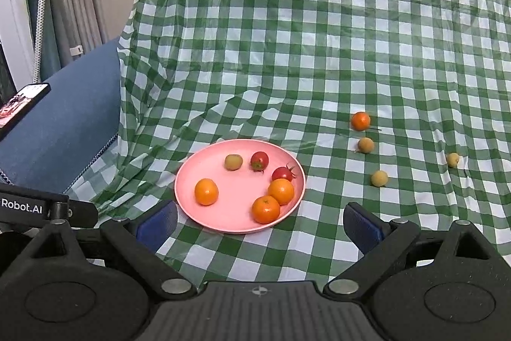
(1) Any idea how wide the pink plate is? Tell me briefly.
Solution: It's about 19.7 centimetres across.
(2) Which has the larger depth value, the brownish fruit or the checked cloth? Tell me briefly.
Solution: The checked cloth, I'd say.
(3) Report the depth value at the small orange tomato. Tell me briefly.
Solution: 53.1 centimetres, roughly.
